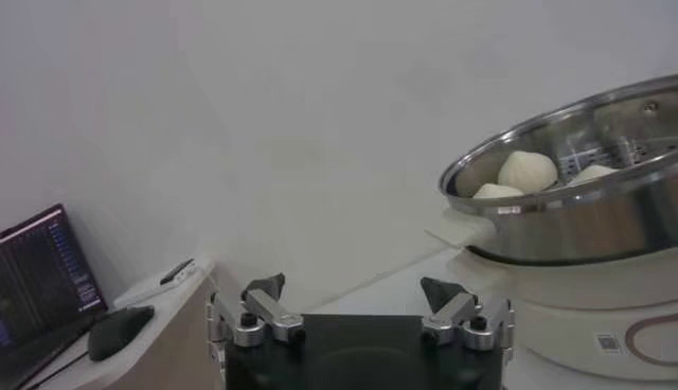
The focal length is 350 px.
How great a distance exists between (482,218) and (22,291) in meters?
0.934

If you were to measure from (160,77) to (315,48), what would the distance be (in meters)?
0.307

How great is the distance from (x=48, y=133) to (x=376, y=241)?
71.0cm

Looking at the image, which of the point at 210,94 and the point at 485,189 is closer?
the point at 485,189

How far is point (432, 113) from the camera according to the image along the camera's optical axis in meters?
0.678

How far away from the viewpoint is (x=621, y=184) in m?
0.271

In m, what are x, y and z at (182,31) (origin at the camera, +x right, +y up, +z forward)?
(-0.299, 0.312, 0.654)

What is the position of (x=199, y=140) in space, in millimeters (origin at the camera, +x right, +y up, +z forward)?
(-284, 113, 700)

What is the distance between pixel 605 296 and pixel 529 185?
0.175m

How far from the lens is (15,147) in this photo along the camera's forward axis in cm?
71.1

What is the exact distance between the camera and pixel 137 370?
1.598 ft

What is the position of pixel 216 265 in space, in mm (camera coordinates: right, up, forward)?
(-270, -150, 757)

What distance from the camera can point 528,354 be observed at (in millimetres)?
421

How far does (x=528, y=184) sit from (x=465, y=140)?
0.256m

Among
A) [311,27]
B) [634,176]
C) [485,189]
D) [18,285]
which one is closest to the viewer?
[634,176]

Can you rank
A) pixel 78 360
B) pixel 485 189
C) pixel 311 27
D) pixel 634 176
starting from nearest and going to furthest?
pixel 634 176
pixel 485 189
pixel 78 360
pixel 311 27

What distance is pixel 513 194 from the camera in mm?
411

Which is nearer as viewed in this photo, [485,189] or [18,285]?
[485,189]

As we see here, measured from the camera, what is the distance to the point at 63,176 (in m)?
0.723

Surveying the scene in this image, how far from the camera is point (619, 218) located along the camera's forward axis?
279 millimetres

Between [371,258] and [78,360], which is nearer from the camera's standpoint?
[78,360]

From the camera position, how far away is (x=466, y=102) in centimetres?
67.1

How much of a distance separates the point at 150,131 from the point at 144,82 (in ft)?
0.315
